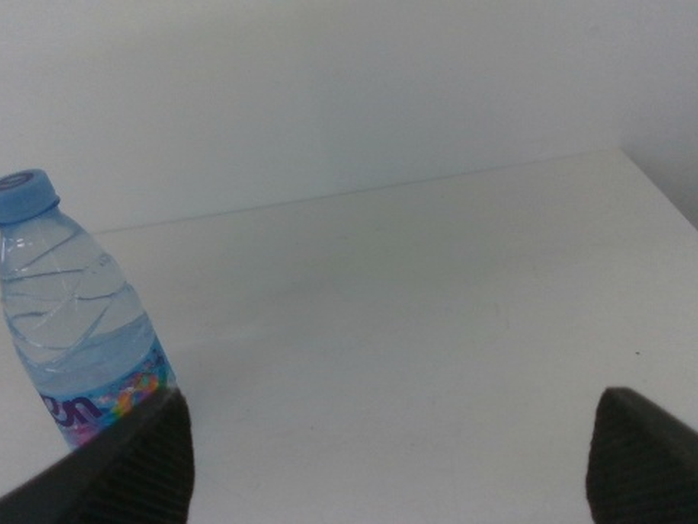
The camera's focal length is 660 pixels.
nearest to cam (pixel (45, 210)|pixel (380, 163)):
Pixel (45, 210).
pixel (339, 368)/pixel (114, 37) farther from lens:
Pixel (114, 37).
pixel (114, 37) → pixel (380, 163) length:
26 centimeters.
